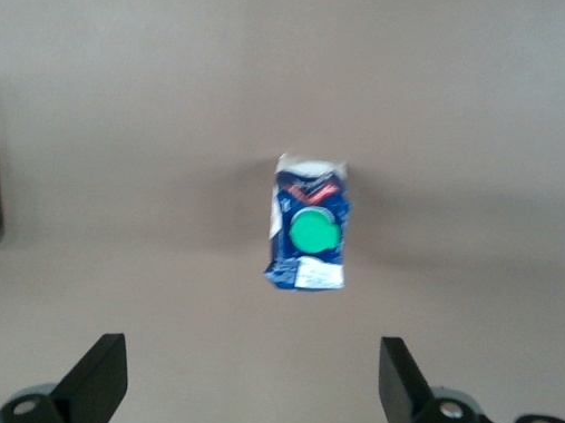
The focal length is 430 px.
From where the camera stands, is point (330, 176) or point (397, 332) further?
point (397, 332)

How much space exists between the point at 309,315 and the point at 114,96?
36.0 centimetres

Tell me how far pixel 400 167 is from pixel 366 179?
0.04m

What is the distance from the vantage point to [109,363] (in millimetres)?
138

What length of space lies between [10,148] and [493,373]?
0.67m

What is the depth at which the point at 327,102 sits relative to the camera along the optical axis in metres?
0.48

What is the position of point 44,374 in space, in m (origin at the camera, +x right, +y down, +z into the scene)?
(-0.337, 0.230, 0.618)

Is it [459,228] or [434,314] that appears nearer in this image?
[459,228]

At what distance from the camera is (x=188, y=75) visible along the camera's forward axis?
487mm

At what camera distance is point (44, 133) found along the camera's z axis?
0.52 metres

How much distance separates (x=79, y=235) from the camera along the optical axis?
0.55m

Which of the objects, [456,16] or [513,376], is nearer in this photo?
[456,16]

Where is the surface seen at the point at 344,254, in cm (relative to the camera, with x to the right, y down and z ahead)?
(7.7, 5.2, 53.2)

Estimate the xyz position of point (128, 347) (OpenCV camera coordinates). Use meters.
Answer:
(-0.209, 0.185, 0.595)

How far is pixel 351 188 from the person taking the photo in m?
0.51

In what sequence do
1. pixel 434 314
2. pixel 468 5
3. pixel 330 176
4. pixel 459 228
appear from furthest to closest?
1. pixel 434 314
2. pixel 459 228
3. pixel 468 5
4. pixel 330 176

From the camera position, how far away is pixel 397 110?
1.572ft

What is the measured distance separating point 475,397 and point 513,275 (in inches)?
6.99

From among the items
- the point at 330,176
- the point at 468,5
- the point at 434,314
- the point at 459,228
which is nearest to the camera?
the point at 330,176

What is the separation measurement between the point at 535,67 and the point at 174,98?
1.322 ft

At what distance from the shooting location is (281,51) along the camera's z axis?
0.47m

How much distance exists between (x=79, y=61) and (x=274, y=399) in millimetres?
497

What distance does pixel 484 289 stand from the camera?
531 millimetres
